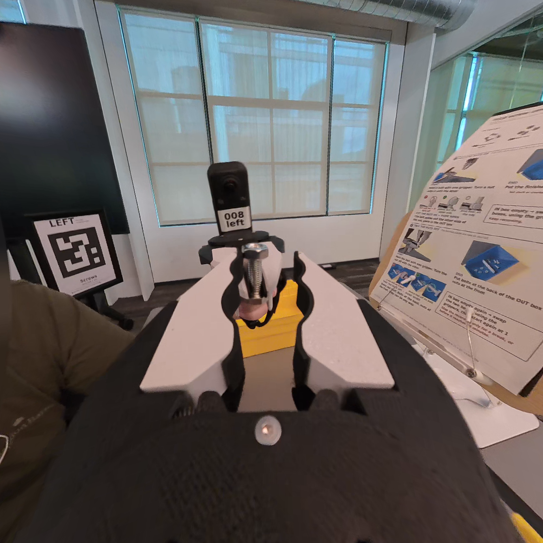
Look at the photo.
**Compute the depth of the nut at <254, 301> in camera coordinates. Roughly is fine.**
The camera is 0.16 m from the nut at <254, 301>.

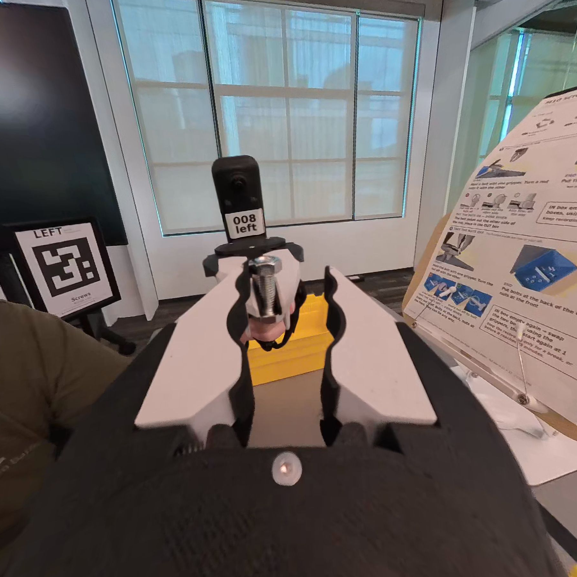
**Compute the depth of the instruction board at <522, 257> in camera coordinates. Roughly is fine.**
The camera is 0.34 m from the instruction board at <522, 257>.

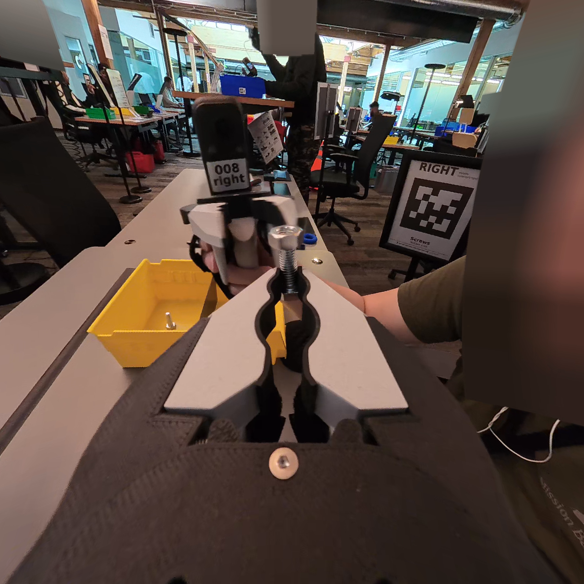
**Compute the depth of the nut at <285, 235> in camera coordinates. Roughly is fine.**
The camera is 0.12 m from the nut at <285, 235>.

